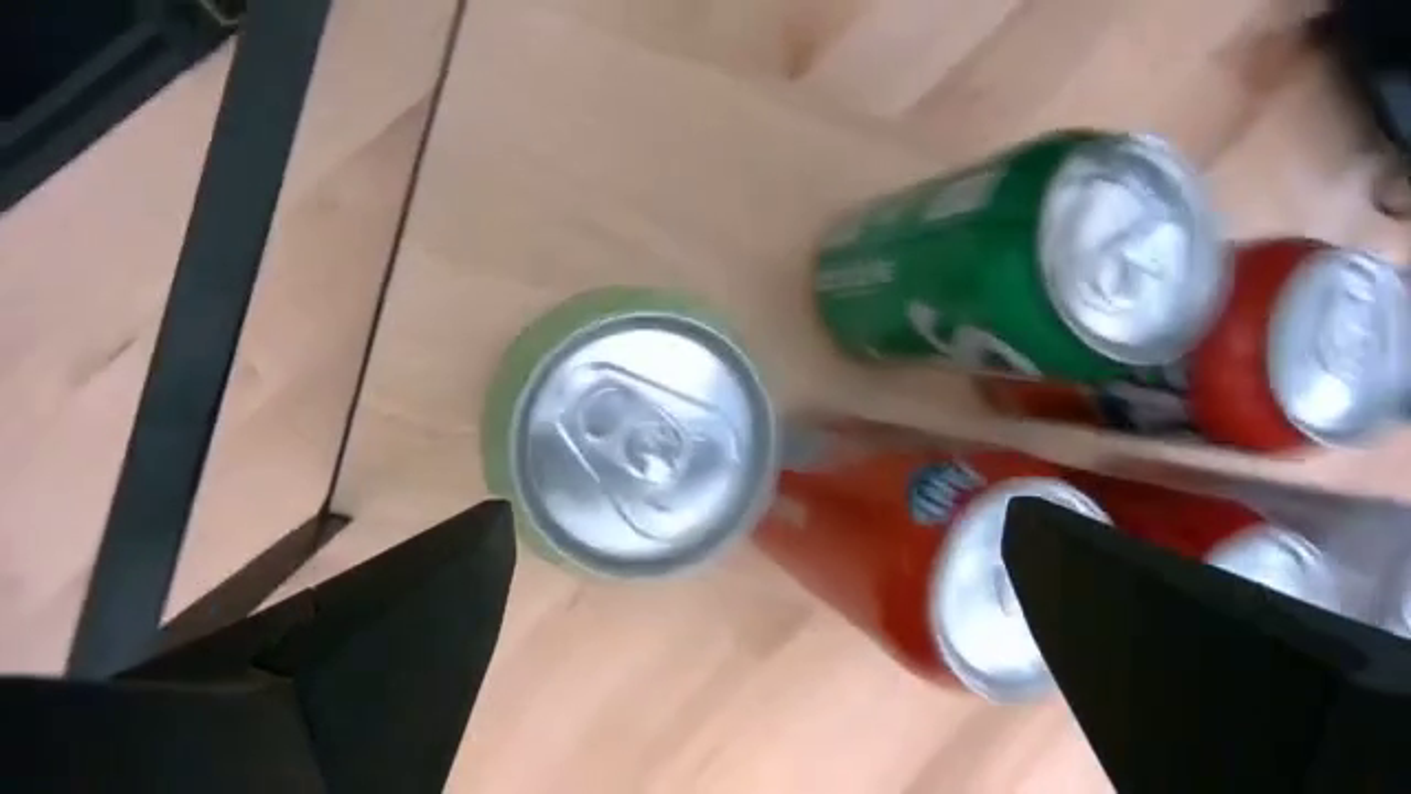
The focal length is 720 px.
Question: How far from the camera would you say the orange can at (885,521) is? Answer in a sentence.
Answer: Measured from the camera, the orange can at (885,521) is 187mm away.

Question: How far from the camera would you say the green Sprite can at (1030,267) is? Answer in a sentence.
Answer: Measured from the camera, the green Sprite can at (1030,267) is 167mm away.

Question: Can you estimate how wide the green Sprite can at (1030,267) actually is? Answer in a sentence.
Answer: The green Sprite can at (1030,267) is roughly 58mm across.

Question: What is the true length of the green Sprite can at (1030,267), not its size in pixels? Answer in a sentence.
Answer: At its longest, the green Sprite can at (1030,267) measures roughly 125mm.

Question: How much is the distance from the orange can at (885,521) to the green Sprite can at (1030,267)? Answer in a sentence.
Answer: A string stretched from the orange can at (885,521) to the green Sprite can at (1030,267) would measure 72mm.

